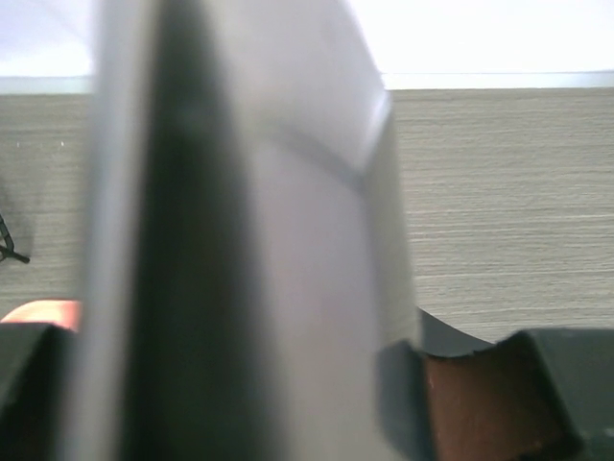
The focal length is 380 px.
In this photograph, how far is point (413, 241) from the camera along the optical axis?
1.044ft

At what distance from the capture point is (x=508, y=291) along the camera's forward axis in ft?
0.991

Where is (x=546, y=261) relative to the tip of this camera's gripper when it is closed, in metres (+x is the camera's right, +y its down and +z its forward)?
(0.202, 0.009, 0.163)

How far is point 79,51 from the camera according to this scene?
37.8 cm

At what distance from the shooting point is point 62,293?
0.982 ft

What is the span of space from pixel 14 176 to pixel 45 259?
0.094m

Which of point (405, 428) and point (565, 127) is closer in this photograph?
point (405, 428)

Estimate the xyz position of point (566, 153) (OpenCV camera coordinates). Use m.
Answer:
(0.247, -0.073, 0.355)

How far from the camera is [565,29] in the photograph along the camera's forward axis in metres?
0.364

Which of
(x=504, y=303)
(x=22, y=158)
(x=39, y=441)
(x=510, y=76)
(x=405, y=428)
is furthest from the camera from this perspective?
(x=510, y=76)

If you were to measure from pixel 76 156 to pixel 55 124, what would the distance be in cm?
4.7

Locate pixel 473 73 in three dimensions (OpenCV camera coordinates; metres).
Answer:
(0.175, -0.166, 0.395)

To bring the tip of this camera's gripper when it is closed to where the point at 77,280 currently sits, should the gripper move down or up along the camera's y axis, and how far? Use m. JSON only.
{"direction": "down", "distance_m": 0.023}

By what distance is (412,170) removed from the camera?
346mm

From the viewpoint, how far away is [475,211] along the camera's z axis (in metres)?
0.330

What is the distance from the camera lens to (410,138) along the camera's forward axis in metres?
0.360

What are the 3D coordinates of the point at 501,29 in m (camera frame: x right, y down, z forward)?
(0.188, -0.196, 0.363)

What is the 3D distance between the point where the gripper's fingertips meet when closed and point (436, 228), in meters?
0.209

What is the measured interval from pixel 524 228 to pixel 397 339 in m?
0.301

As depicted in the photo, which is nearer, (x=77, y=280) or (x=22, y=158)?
(x=77, y=280)

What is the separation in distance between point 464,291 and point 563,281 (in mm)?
84

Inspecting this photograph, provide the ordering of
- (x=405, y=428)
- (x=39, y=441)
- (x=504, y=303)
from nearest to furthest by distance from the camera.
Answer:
(x=39, y=441)
(x=405, y=428)
(x=504, y=303)

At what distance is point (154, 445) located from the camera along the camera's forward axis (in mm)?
62

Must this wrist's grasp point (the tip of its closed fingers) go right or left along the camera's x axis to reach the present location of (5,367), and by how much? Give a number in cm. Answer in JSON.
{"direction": "left", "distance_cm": 2.3}

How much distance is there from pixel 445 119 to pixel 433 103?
0.074 ft

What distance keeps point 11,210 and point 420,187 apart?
0.364m
